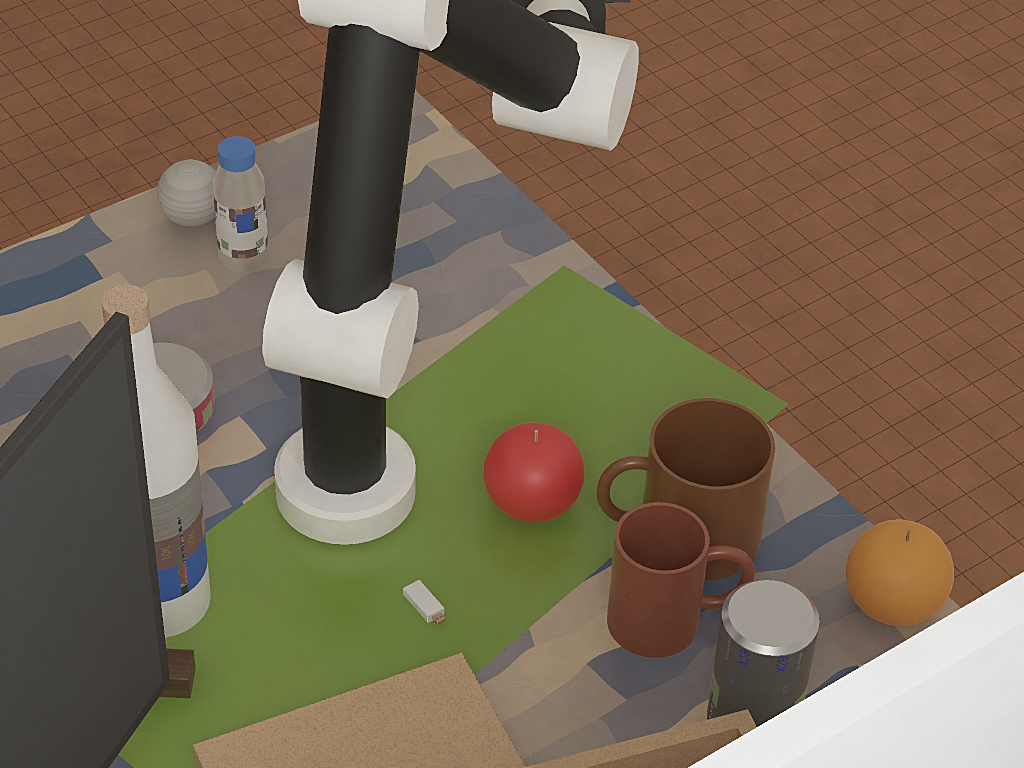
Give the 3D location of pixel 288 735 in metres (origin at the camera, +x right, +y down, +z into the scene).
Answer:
(-0.154, 0.242, 1.659)

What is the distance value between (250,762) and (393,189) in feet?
1.33

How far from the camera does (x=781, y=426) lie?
3.05 metres

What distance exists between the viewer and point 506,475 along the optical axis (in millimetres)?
1791

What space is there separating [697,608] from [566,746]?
14.0 cm

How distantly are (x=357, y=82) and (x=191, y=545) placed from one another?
350 mm

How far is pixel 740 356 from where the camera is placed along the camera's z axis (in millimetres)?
3132

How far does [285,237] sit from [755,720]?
2.120 ft

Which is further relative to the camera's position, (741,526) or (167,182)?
(167,182)

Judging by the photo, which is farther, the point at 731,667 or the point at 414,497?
the point at 414,497

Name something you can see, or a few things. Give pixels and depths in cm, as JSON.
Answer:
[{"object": "mug", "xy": [661, 597], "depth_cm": 169.8}, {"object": "can", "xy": [763, 650], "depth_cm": 160.2}]

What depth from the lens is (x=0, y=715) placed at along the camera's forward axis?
1342 mm

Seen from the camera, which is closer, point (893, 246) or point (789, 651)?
point (789, 651)

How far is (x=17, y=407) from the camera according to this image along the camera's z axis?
190.3 cm

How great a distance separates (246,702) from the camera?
5.599ft

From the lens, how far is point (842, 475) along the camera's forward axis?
2.99 meters

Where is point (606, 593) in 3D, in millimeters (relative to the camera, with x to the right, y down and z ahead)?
(70, 156, 1788)

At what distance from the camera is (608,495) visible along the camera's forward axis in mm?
1786
